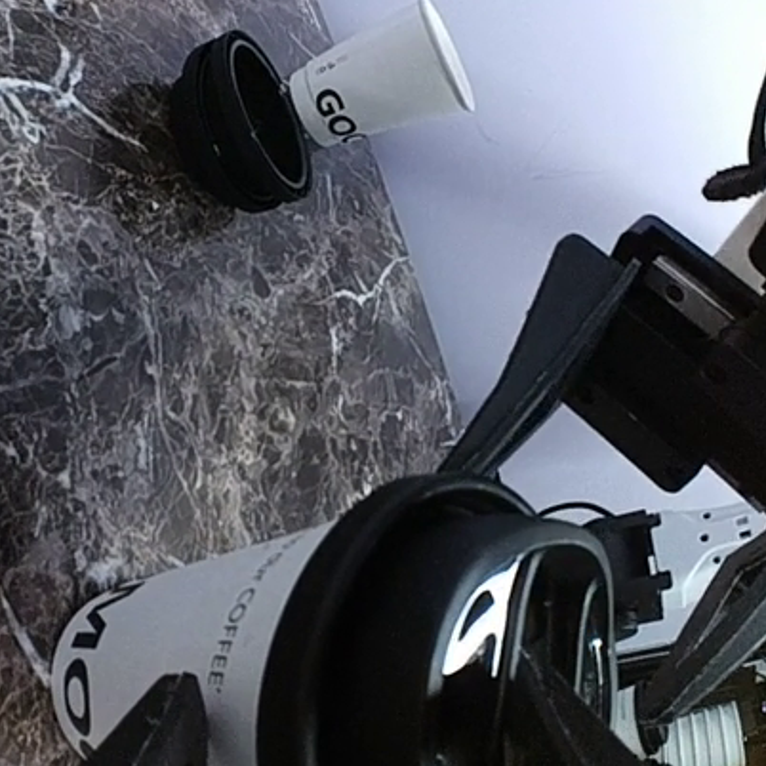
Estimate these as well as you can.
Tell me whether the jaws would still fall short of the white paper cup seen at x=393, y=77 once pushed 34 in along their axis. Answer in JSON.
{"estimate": false}
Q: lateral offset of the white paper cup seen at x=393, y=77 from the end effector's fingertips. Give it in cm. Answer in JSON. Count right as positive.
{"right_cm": 2.9}
